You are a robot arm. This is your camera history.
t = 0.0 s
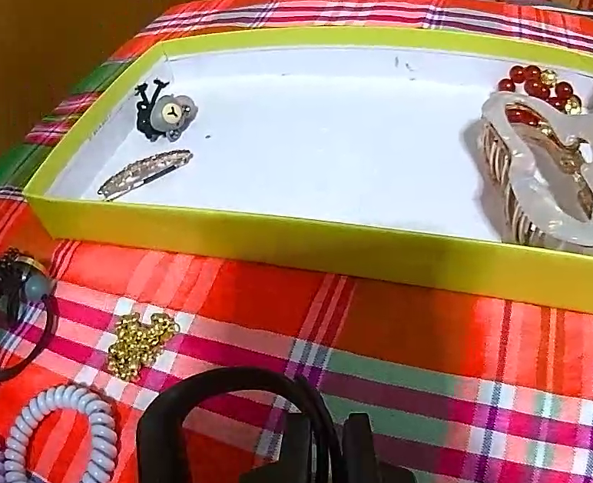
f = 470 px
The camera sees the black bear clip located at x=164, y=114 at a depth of 244 mm.
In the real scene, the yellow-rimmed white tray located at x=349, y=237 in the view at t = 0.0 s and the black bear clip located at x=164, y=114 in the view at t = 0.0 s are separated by 141 mm, point to point.
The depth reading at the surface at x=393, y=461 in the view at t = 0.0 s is 131 mm.
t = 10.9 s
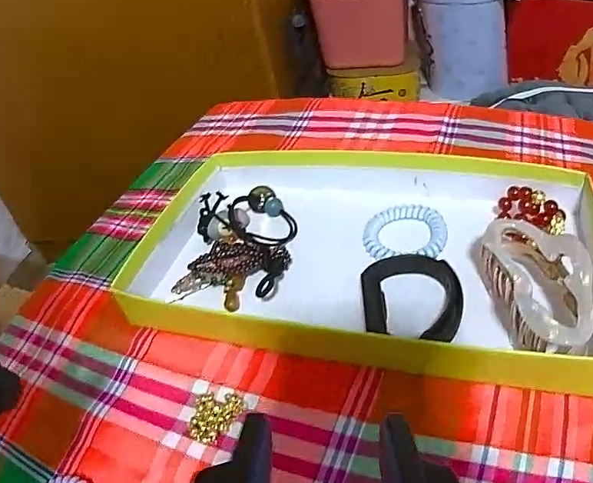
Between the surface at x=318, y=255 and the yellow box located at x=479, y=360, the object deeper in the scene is the surface at x=318, y=255.
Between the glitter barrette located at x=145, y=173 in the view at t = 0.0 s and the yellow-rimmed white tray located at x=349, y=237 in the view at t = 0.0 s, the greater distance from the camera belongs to the glitter barrette.
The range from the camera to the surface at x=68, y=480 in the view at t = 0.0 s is 143 mm.
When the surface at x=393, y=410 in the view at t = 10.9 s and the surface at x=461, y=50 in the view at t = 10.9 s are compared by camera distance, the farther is the surface at x=461, y=50 in the view at t = 10.9 s.
